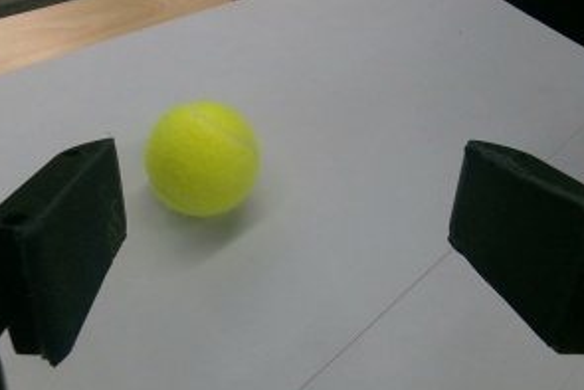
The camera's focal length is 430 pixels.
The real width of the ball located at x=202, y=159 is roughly 6.2 cm.
